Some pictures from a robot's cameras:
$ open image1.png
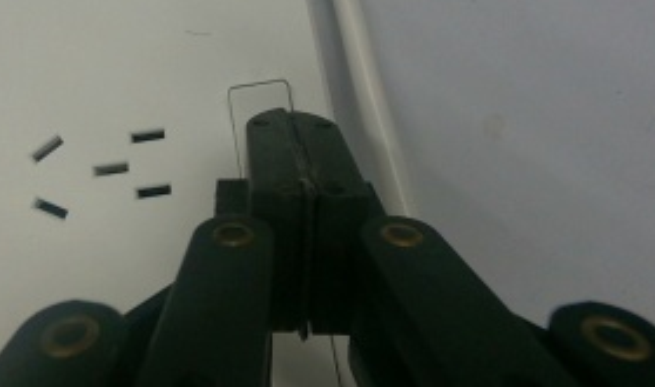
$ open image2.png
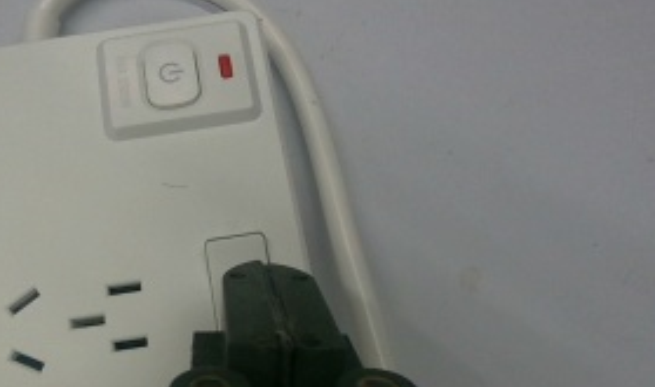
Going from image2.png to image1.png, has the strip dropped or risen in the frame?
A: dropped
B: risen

B

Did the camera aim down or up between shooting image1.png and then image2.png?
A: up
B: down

A

